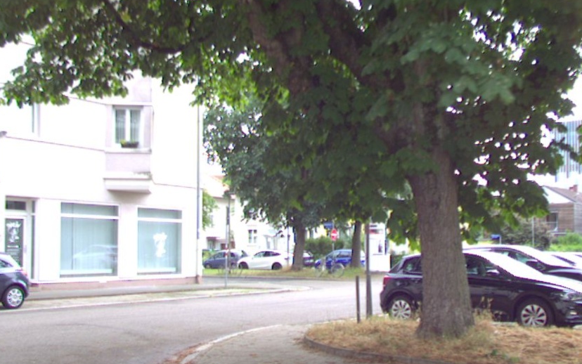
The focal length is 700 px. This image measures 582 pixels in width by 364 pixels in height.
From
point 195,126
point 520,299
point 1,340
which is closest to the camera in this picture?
point 1,340

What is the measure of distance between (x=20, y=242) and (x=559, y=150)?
1800cm

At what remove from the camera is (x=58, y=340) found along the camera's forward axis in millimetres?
11255

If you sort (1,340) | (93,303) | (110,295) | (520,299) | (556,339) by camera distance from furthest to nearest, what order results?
(110,295) → (93,303) → (520,299) → (1,340) → (556,339)

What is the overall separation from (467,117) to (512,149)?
2.33ft

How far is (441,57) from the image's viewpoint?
561 centimetres

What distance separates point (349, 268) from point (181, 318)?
28.0 meters

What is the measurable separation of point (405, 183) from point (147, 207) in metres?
18.6

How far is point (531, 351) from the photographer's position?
26.1ft

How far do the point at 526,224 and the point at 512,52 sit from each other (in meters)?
4.99

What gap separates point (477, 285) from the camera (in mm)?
9261

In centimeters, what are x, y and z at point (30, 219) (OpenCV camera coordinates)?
(-844, 120, 2238)

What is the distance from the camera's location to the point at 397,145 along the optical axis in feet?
30.4

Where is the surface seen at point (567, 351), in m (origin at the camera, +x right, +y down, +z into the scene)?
(3.09, 1.85, 7.88)

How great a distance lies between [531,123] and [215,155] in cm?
2918

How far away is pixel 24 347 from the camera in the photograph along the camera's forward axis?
1028cm

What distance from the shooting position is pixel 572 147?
934cm

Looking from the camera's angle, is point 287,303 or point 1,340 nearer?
point 1,340

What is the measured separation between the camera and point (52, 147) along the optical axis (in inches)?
900

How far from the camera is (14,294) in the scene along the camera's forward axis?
56.3 ft

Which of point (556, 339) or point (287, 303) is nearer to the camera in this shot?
point (556, 339)

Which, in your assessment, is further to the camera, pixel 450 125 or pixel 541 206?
pixel 541 206

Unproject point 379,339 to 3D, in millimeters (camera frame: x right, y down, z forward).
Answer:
(1133, 1966, 8971)
